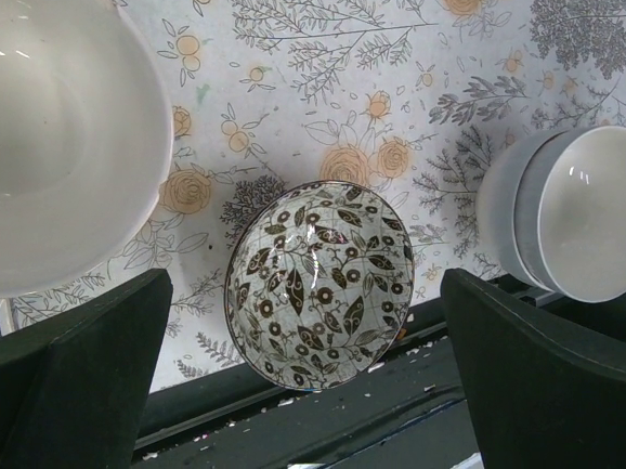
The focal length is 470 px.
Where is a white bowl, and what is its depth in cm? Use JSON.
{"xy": [591, 193], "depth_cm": 34.3}
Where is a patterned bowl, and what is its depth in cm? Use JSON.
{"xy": [321, 273], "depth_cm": 30.6}
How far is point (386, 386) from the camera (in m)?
0.353
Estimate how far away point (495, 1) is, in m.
0.362
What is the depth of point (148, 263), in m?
0.265
